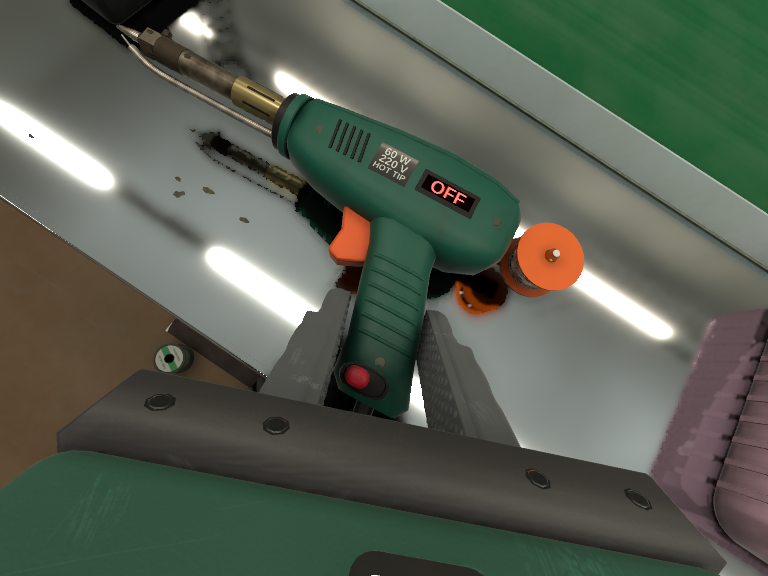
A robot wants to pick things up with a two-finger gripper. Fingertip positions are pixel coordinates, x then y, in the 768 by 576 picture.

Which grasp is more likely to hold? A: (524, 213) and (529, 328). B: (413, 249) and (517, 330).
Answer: A

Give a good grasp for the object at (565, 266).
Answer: [[501, 225], [551, 313]]

